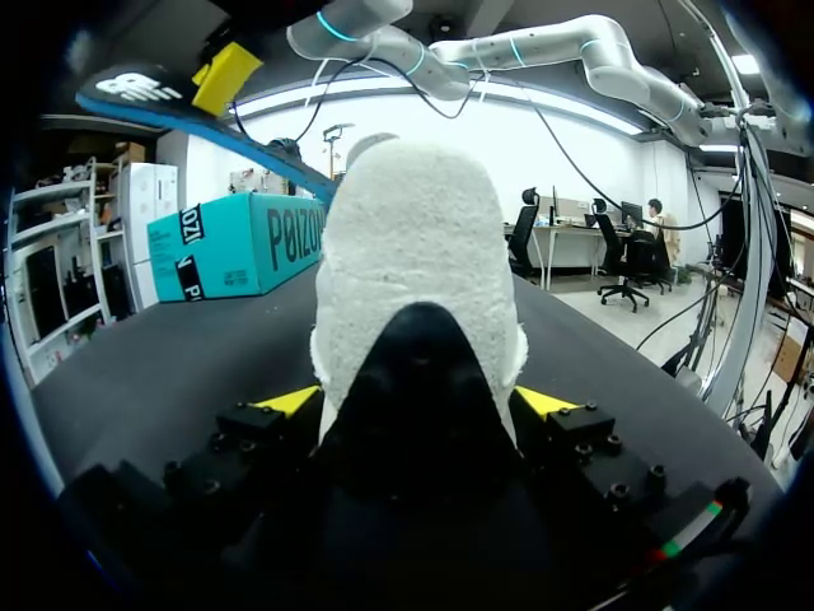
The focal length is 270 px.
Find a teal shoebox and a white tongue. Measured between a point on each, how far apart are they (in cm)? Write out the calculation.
Teal shoebox: pixel (238, 245), depth ≈ 33.1 cm
White tongue: pixel (413, 228), depth ≈ 7.5 cm
Offset in the image plane ≈ 26.5 cm
Depth offset = 33.1 − 7.5 = 25.6 cm
Straight-line distance = √(offset in the image plane² + depth offset²) = √(26.5² + 25.6²) = 36.8 cm
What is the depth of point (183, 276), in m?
0.337
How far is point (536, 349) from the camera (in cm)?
18.8
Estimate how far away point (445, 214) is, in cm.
7.5
